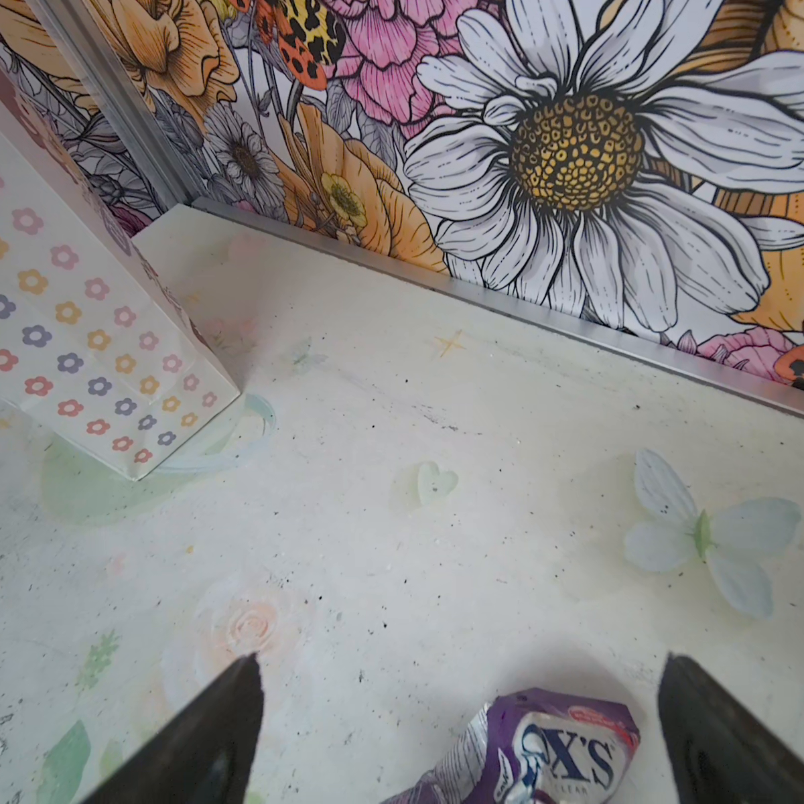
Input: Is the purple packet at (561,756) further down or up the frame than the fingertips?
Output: down
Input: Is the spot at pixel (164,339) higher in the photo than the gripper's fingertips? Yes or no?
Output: yes
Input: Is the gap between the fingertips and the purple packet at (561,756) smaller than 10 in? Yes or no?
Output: yes
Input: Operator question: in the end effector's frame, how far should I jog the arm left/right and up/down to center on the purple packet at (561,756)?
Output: right by 1.8 in, down by 5.0 in
